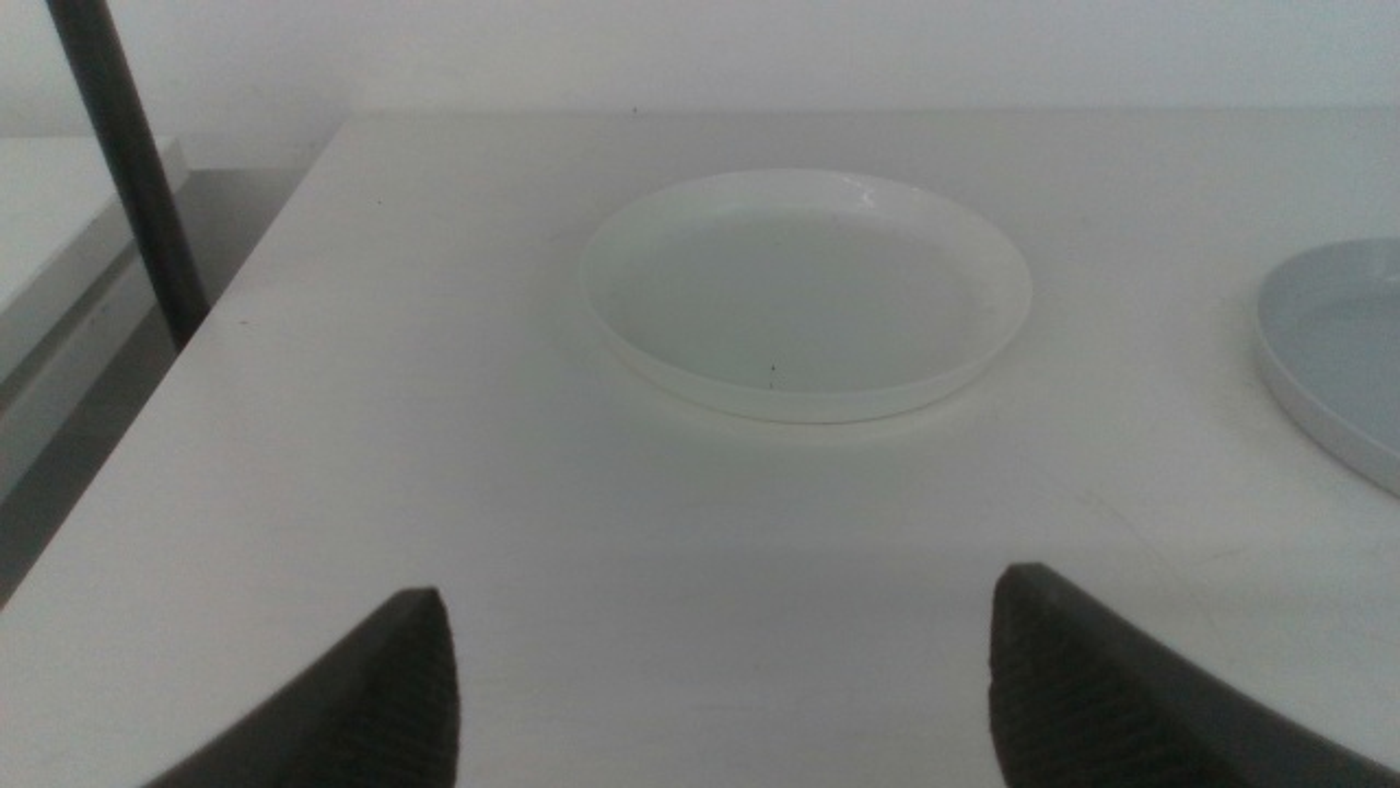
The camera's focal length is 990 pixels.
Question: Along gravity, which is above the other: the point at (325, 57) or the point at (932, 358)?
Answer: The point at (325, 57)

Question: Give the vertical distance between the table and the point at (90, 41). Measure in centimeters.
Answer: About 11.4 cm

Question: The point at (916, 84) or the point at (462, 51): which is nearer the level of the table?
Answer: The point at (916, 84)

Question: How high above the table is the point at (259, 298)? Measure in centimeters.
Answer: About 0.0 cm

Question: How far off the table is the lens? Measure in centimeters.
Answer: About 21.6 cm

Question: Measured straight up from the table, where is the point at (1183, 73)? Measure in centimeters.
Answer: About 2.4 cm

